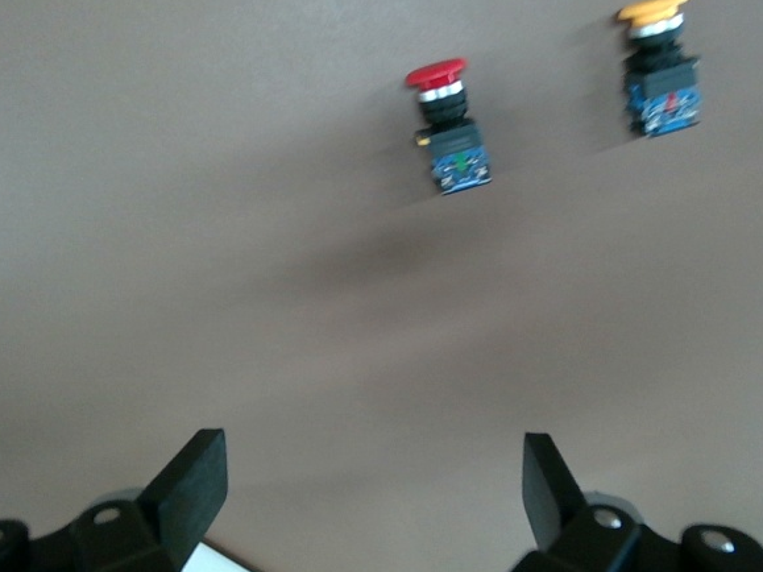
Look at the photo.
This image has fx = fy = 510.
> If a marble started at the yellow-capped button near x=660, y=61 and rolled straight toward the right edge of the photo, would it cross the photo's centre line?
No.
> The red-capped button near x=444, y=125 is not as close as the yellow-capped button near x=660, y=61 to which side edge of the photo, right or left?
Right.
